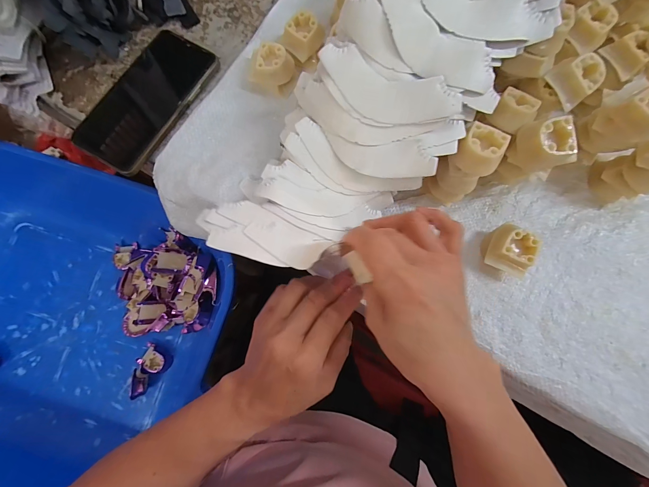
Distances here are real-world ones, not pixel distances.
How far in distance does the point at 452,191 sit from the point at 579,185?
147mm

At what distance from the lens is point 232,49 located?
329 mm

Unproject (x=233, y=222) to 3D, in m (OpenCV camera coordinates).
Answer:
(-0.072, -0.016, 0.225)

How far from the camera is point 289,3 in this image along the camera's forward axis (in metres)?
0.338

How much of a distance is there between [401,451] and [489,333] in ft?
0.589

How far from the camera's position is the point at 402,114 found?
0.229 meters

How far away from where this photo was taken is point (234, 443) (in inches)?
8.92

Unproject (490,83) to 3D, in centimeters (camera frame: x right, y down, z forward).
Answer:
(13.3, -12.7, 22.7)

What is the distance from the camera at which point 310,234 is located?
0.234 metres

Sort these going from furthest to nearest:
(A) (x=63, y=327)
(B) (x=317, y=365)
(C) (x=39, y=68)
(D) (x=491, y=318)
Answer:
(A) (x=63, y=327), (C) (x=39, y=68), (D) (x=491, y=318), (B) (x=317, y=365)

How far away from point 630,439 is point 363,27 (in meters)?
0.425

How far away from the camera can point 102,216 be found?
52.8 centimetres

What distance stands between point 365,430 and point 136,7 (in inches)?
21.51

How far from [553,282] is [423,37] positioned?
0.842 ft

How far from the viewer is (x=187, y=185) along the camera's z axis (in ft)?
0.963

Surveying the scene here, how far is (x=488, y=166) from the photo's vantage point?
0.228 meters

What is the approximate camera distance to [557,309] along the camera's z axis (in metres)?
0.276

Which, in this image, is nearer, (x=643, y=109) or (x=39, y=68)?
(x=643, y=109)

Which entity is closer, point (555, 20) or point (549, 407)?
point (555, 20)

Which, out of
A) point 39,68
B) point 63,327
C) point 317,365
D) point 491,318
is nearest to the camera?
point 317,365

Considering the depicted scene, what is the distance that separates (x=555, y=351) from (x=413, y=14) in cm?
31.8

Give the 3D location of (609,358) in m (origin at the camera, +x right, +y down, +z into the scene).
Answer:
(0.268, 0.108, 0.268)

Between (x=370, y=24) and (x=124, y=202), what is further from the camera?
(x=124, y=202)
